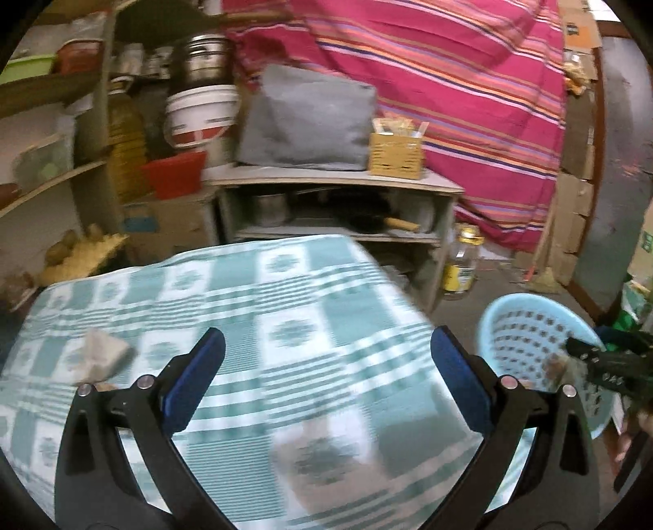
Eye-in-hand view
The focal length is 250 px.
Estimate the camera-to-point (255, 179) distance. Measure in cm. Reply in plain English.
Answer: Approximately 68.6 cm.
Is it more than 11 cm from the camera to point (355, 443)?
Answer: yes
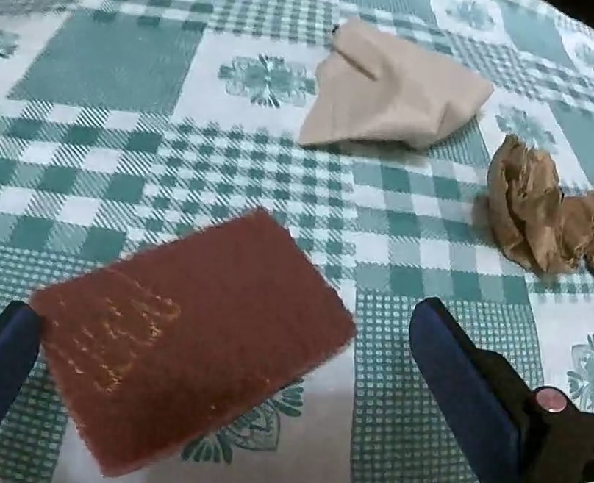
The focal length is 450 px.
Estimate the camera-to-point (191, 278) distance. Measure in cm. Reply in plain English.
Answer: Approximately 13.1 cm.
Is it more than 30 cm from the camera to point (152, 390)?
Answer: no
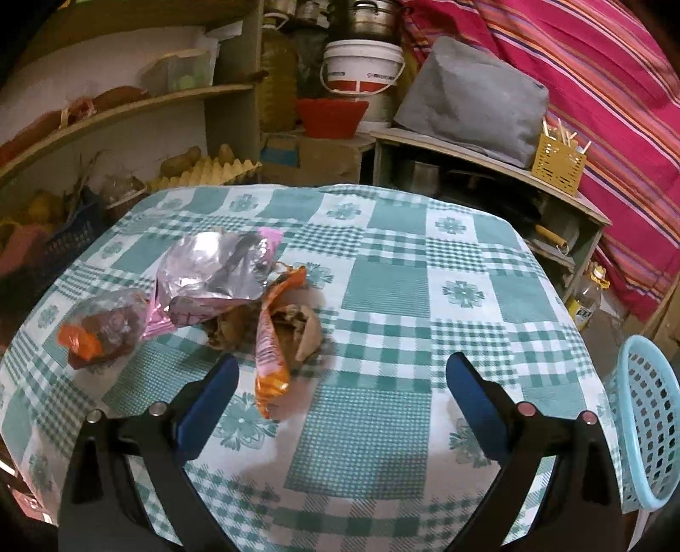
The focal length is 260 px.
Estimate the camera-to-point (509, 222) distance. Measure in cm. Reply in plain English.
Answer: Approximately 66.8 cm.
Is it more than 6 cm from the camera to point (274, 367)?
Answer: yes
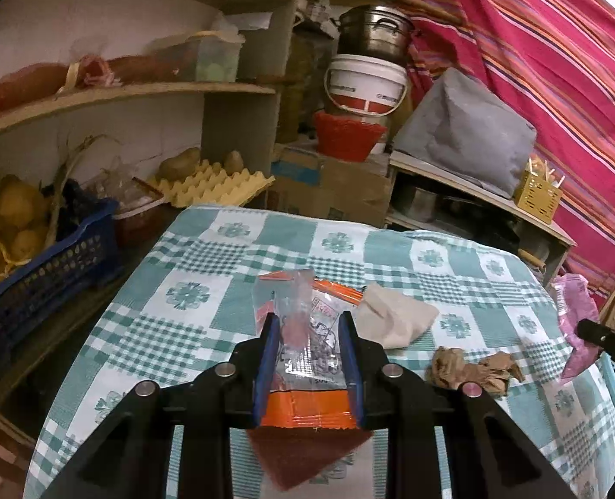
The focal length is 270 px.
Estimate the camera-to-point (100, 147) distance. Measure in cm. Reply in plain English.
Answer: Approximately 40.4 cm.
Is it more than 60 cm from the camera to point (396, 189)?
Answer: yes
